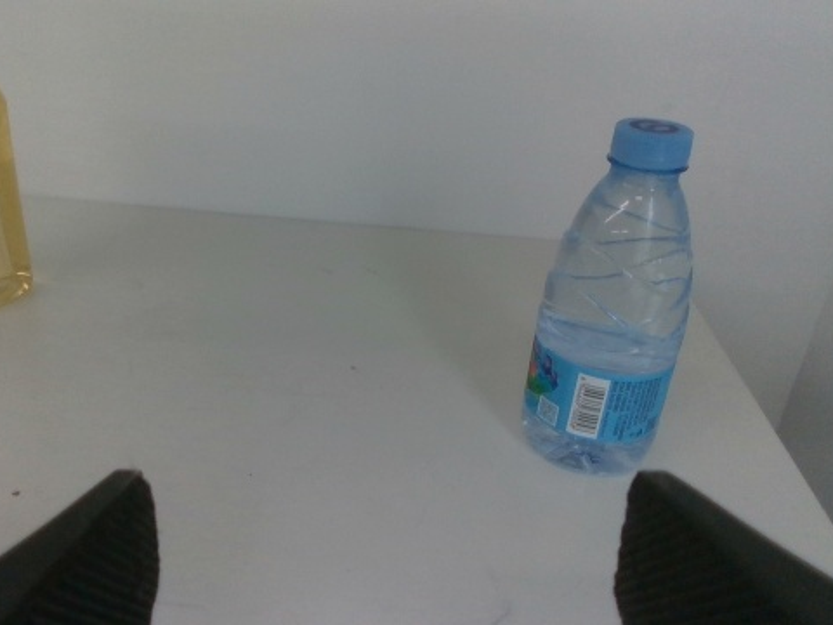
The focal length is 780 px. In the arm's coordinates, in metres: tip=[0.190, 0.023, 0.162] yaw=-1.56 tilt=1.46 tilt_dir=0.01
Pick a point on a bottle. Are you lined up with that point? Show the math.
Bottle: at (613, 315)
Going straight down, the gripper lands: below the image
Gap right in the image ~ 0.112 m
Gap up in the image ~ 0.221 m
Image right, in the arm's axes = (cos(yaw), sin(yaw)) = (cos(-1.56), sin(-1.56)) = (0.011, -1.000)
Image up, in the arm's axes = (-sin(yaw), cos(yaw)) = (1.000, 0.011)
Move = gap right * image right + gap up * image up = 0.112 * (0.011, -1.000) + 0.221 * (1.000, 0.011) = (0.222, -0.110) m
Goal = tip + move = (0.190, 0.023) + (0.222, -0.110) = (0.412, -0.087) m
Distance to move = sqrt(0.222**2 + (-0.110)**2) = 0.248 m
Lined up (within 0.02 m)? 0.248 >= 0.02, so no
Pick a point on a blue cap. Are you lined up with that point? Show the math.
Blue cap: at (651, 141)
Going straight down, the gripper lands: below the image
Gap right in the image ~ 0.112 m
Gap up in the image ~ 0.224 m
Image right, in the arm's axes = (cos(yaw), sin(yaw)) = (cos(-1.56), sin(-1.56)) = (0.011, -1.000)
Image up, in the arm's axes = (-sin(yaw), cos(yaw)) = (1.000, 0.011)
Move = gap right * image right + gap up * image up = 0.112 * (0.011, -1.000) + 0.224 * (1.000, 0.011) = (0.225, -0.110) m
Goal = tip + move = (0.190, 0.023) + (0.225, -0.110) = (0.415, -0.087) m
Distance to move = sqrt(0.225**2 + (-0.110)**2) = 0.250 m
Lined up (within 0.02 m)? 0.250 >= 0.02, so no
